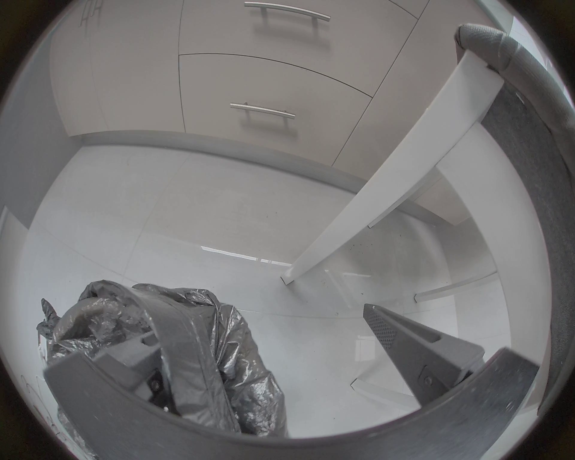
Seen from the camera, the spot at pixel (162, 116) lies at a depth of 12 inches.
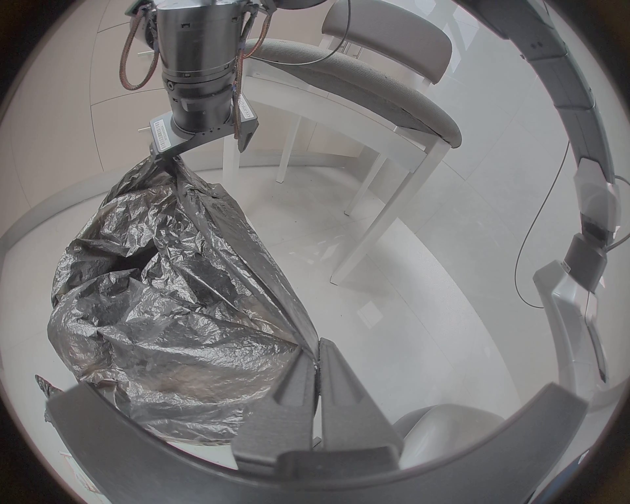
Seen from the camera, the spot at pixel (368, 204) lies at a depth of 35 inches.
